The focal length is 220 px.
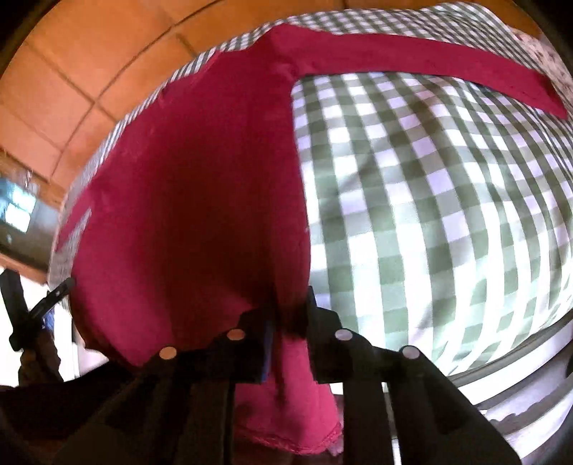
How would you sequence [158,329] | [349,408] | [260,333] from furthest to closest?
[158,329] → [260,333] → [349,408]

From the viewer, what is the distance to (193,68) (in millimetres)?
351

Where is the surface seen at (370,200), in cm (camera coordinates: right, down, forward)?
(5.1, -2.3, 12.0)

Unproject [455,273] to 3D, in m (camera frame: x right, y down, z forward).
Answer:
(0.094, 0.018, 0.092)

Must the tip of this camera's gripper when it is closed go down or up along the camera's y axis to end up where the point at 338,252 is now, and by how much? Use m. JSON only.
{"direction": "up", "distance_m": 0.030}

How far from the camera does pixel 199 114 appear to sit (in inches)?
7.10

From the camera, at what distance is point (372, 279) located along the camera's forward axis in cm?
11.0

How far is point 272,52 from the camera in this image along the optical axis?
6.93 inches

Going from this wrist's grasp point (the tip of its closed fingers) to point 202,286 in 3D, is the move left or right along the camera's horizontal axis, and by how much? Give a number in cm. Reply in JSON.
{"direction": "left", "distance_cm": 5.3}

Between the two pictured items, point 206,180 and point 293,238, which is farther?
point 206,180

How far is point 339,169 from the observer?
0.132m

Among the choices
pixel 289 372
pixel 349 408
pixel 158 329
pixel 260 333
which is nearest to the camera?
pixel 349 408

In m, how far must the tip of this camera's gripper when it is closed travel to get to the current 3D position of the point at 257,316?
0.041

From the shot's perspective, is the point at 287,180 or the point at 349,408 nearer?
the point at 349,408

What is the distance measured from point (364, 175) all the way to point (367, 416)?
12.4cm

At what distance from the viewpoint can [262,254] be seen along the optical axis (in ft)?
0.413

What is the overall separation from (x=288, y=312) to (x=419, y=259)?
0.076 m

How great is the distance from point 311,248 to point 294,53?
0.203 metres

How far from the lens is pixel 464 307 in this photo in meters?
0.088

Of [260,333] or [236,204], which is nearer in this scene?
[260,333]

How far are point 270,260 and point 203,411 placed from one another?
0.088 metres

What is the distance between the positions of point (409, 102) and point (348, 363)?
179mm

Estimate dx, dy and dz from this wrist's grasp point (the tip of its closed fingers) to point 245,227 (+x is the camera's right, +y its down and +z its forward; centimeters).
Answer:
(-2.5, -4.5, 0.6)

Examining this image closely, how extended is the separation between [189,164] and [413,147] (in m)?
0.171

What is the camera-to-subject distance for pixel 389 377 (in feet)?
0.193

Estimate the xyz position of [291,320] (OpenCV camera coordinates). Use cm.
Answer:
(0.4, 4.1, 10.8)

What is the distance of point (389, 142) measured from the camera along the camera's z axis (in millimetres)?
126
